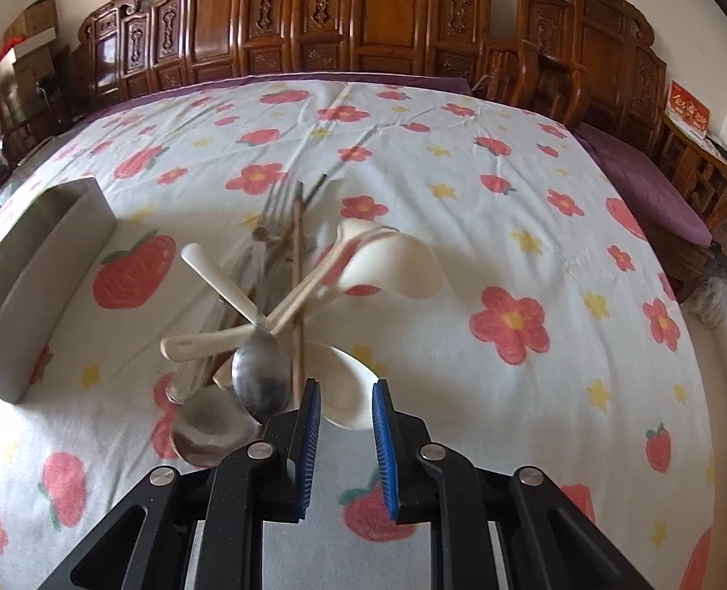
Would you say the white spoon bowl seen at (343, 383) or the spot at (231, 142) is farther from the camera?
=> The spot at (231, 142).
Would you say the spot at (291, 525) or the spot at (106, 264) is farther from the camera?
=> The spot at (106, 264).
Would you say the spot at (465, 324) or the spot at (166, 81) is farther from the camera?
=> The spot at (166, 81).
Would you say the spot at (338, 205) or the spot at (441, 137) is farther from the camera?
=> The spot at (441, 137).
